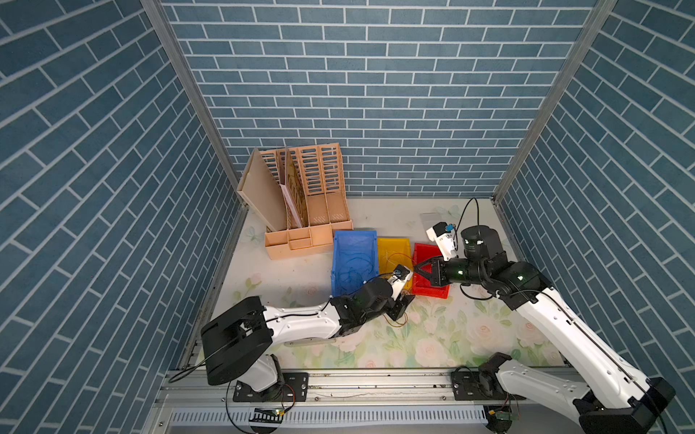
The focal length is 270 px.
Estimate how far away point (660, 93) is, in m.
0.593
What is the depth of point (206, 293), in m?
0.977
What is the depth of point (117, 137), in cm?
61.4
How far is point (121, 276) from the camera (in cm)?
62.5
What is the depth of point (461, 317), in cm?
89.0
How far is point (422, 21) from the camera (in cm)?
74.7
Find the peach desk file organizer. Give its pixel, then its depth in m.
(318, 172), 1.116 m
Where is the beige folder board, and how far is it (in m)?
(258, 183), 0.990 m
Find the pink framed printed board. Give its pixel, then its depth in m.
(291, 189), 0.904 m
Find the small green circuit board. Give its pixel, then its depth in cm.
(505, 416), 71.7 cm
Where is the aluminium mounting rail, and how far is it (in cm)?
(338, 401), 73.7 cm
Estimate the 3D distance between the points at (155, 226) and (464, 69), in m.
1.031
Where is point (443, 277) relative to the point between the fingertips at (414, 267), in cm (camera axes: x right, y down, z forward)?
5.0, 0.7, -9.1
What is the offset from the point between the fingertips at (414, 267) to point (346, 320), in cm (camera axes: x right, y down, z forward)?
-17.2, 10.1, -10.7
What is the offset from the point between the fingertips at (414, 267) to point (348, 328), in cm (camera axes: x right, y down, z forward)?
-16.9, 12.0, -10.4
